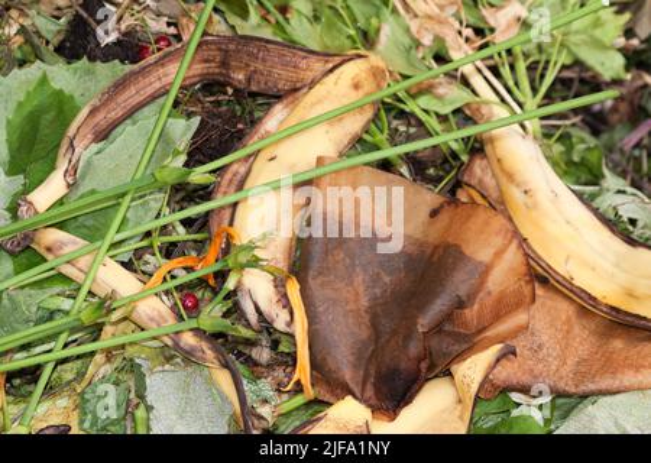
| the brown rotting banana peel at (x=294, y=162) distance from viewpoint (centimetres) | 70.3 |
